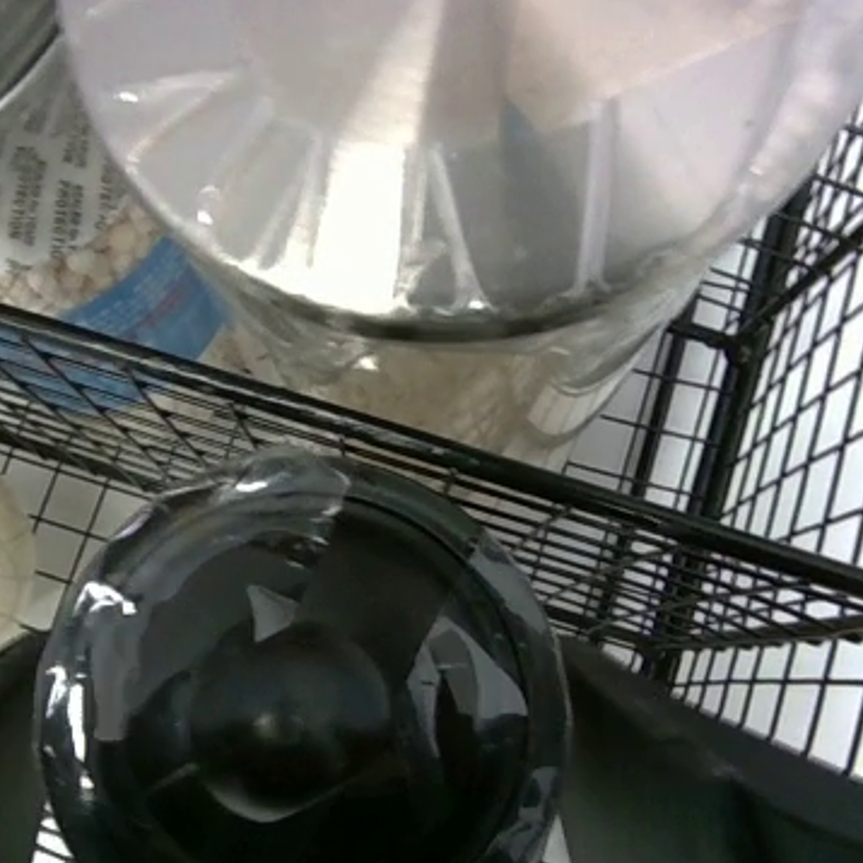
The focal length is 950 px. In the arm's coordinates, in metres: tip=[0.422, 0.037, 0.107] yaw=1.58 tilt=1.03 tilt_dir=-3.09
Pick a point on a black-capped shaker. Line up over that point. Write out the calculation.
Black-capped shaker: at (302, 779)
Where the gripper would land: (298, 654)
Error right in the picture ≈ 0.004 m
Error up in the picture ≈ -0.015 m
Picture right, in the arm's axes = (cos(yaw), sin(yaw)) = (cos(1.58), sin(1.58)) = (-0.009, 1.000)
Picture up, in the arm's axes = (-sin(yaw), cos(yaw)) = (-1.000, -0.009)
Move = error right × picture right + error up × picture up = 0.004 × (-0.009, 1.000) + (-0.015) × (-1.000, -0.009) = (0.015, 0.004) m
New position = tip + move = (0.422, 0.037) + (0.015, 0.004) = (0.437, 0.041) m
Length of the move = √(0.015² + 0.004²) = 0.016 m
Lined up before the move (within 0.02 m)? 0.016 < 0.02, so yes
